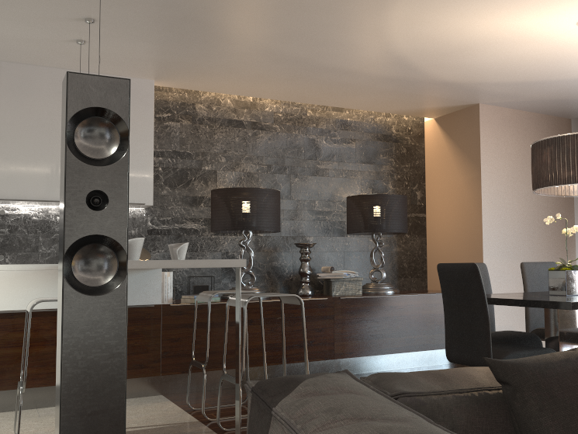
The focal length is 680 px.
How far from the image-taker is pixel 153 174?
5.81 meters

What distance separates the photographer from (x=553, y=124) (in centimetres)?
683

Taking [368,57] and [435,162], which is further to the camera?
[435,162]

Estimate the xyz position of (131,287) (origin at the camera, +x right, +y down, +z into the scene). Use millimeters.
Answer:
(-1148, 524, 5341)

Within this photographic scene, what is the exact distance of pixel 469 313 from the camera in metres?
3.56

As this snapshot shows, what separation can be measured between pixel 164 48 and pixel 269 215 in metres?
1.63

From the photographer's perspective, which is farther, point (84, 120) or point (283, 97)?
point (283, 97)

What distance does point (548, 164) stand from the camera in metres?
3.94

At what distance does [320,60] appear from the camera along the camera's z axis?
5.16 meters

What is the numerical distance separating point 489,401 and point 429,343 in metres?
4.82

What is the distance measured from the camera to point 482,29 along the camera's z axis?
171 inches

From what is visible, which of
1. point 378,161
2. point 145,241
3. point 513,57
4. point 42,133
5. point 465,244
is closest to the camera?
point 513,57

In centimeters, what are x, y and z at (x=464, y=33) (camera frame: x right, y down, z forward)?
(117, -123, 445)

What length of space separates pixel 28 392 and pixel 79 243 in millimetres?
4371

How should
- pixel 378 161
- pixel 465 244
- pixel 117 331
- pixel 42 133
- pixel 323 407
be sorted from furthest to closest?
1. pixel 378 161
2. pixel 465 244
3. pixel 42 133
4. pixel 323 407
5. pixel 117 331

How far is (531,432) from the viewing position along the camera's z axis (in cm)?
148

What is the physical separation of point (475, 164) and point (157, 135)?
2.93 meters

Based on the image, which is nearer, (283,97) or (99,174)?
(99,174)

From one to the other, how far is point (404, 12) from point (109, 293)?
3.42 m

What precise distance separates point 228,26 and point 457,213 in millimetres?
3212

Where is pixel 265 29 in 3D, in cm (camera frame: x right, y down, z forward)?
(-14, -122, 454)

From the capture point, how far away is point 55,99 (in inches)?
220

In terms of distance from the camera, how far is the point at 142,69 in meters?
5.56
